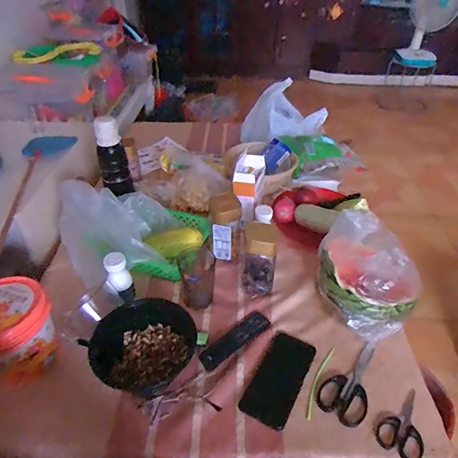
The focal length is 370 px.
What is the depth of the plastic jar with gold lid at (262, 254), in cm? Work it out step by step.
Edges: (260, 222), (255, 297)
Real size across the line of sight ≈ 15.2 cm
Size in pixels = √((260 − 255)² + (297 − 222)²) = 75 px
Distance = focal length × real size ÷ size in pixels = 370 × 15.2 ÷ 75 = 75.0 cm
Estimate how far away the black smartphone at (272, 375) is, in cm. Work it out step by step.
Edges: (300, 339), (258, 421)
Real size across the line of sight ≈ 15.5 cm
Size in pixels = √((300 − 258)² + (421 − 339)²) = 92 px
Distance = focal length × real size ÷ size in pixels = 370 × 15.5 ÷ 92 = 62.3 cm
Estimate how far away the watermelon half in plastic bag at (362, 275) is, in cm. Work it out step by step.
Edges: (327, 233), (401, 325)
Real size across the line of sight ≈ 22.1 cm
Size in pixels = √((401 − 327)² + (325 − 233)²) = 118 px
Distance = focal length × real size ÷ size in pixels = 370 × 22.1 ÷ 118 = 69.3 cm
